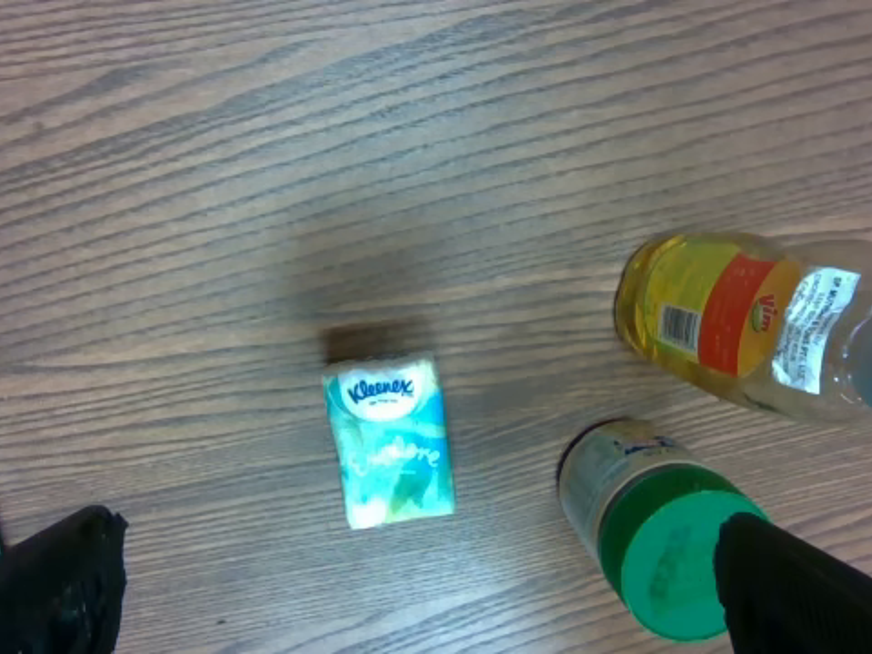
Prompt: What is the position of the green-lidded jar expressed in the camera frame? Axes: x right, y up, z backward. Answer in cm.
Response: 8.3, -6.9, -22.8

Prompt: How is the teal packet positioned relative to the camera? Give its x, y, z in cm, where the axes are x right, y up, z backward.
Response: -2.2, -3.3, -26.3

Prompt: With the camera at the origin and axes x right, y up, z backward, what are the coordinates of the yellow bottle in cm?
Response: 10.8, -0.2, -16.9

